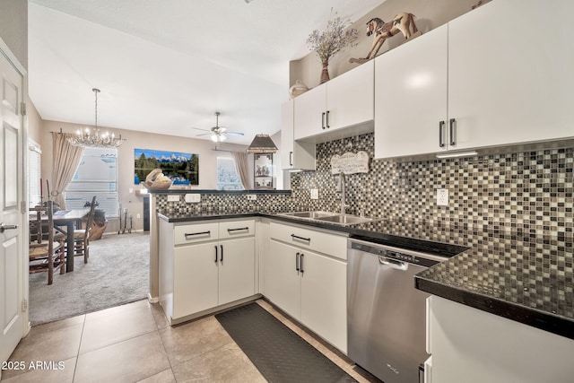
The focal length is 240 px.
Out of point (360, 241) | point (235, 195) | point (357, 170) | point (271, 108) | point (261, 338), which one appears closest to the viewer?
point (360, 241)

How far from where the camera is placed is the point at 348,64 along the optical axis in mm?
2312

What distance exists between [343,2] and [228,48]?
1301mm

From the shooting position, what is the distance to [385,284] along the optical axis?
1346 mm

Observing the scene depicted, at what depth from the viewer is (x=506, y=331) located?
0.55m

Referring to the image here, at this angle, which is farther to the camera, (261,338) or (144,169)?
(144,169)

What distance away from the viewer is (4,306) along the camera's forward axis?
156 centimetres

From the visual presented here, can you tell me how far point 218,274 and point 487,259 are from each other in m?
1.96

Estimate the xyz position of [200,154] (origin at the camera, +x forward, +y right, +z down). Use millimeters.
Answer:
(7398, -2675, -1136)

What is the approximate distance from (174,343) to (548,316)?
2.12m

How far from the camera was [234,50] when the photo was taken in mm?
2707

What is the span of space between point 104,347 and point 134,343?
19 centimetres

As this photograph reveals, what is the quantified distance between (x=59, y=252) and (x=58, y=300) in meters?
1.13

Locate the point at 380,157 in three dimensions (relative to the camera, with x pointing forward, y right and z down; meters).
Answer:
(1.70, 0.67, -0.24)

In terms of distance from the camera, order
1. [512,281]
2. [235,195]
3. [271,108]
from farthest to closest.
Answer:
[271,108]
[235,195]
[512,281]

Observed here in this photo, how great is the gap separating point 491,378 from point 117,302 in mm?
2985

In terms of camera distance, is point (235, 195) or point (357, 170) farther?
point (235, 195)

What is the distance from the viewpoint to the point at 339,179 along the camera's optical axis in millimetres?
2408

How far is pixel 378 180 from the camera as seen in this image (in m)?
2.06

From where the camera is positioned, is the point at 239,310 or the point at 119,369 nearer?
the point at 119,369

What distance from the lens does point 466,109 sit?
1.29 metres

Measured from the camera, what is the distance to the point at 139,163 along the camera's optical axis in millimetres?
6363

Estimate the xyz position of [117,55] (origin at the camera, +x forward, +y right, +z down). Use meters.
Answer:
(3.27, -2.31, -1.86)
